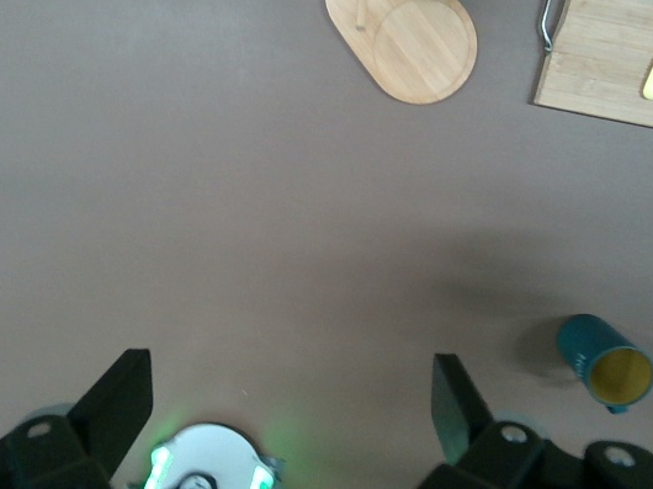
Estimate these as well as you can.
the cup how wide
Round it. ~3 inches
